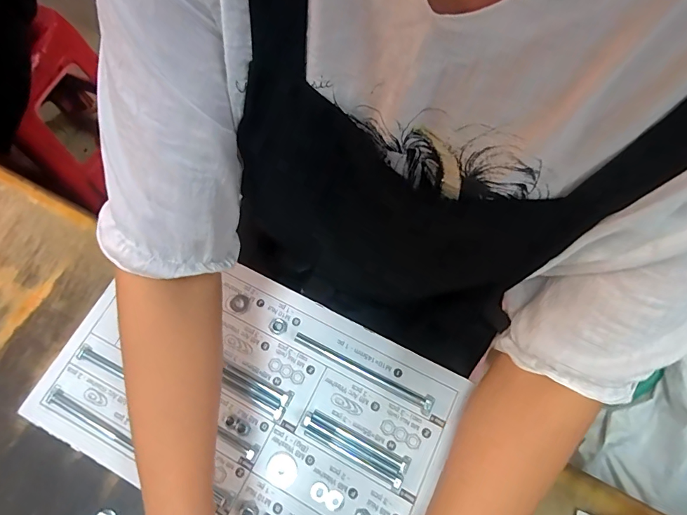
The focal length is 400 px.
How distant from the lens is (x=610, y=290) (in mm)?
273

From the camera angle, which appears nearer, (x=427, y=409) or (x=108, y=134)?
(x=108, y=134)

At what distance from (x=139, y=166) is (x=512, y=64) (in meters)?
0.216

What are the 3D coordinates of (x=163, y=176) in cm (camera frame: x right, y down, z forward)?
(-11.4, -5.1, 24.8)

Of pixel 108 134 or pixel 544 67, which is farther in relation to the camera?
pixel 108 134

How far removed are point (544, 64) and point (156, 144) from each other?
0.211 metres

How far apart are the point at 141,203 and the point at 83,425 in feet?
0.916

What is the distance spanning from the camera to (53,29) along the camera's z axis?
0.922 meters

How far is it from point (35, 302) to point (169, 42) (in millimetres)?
383

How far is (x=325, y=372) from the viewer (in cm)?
42.3

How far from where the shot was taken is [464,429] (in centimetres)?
35.6

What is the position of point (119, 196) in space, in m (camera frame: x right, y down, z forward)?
(-0.150, -0.041, 0.260)

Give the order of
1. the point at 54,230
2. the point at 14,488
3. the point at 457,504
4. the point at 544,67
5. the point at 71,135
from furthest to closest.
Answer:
the point at 71,135
the point at 54,230
the point at 14,488
the point at 457,504
the point at 544,67

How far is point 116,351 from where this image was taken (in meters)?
0.418

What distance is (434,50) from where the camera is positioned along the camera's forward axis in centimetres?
18.9

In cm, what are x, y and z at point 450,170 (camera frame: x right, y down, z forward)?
(6.4, -5.3, 25.0)

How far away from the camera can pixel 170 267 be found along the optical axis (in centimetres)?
27.7

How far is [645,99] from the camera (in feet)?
0.622

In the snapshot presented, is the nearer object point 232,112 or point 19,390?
point 232,112

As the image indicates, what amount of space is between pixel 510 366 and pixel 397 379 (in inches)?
4.48

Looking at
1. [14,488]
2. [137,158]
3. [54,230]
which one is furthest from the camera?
[54,230]

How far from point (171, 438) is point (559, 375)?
295 mm

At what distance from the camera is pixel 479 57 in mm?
188
